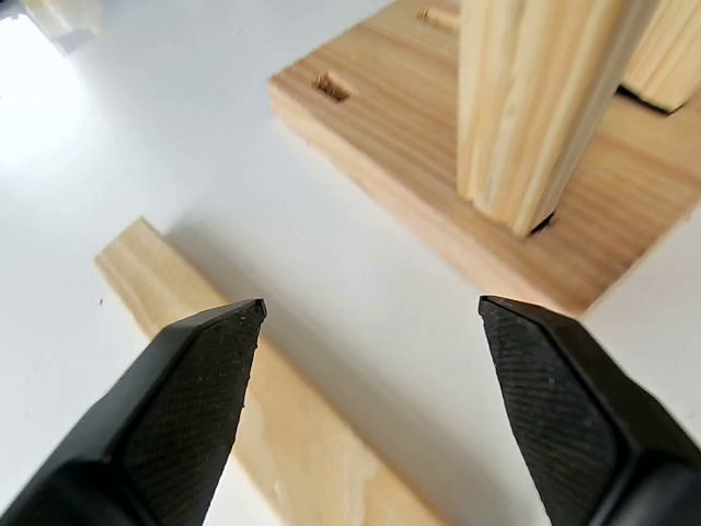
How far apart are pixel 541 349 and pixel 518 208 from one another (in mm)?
77

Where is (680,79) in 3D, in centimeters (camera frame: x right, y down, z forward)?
(13.9, -8.9, 14.0)

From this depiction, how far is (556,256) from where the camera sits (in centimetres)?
12.9

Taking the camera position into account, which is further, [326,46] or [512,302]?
[326,46]

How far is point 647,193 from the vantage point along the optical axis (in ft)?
0.44

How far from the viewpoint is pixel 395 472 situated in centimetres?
11.7

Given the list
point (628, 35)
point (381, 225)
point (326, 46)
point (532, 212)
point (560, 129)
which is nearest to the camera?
point (628, 35)

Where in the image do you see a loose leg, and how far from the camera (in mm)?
[164, 278], 173 mm

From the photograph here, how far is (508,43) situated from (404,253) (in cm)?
9.9

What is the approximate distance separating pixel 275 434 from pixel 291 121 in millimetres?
204

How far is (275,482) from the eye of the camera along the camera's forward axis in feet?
0.40

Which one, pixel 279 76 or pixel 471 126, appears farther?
pixel 279 76

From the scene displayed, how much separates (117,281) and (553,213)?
21.7 centimetres

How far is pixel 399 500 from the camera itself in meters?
0.11

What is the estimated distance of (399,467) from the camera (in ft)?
0.40

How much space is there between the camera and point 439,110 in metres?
0.18

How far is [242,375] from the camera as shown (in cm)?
8.8

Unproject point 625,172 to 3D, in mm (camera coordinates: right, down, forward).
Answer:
(112, -47, 141)
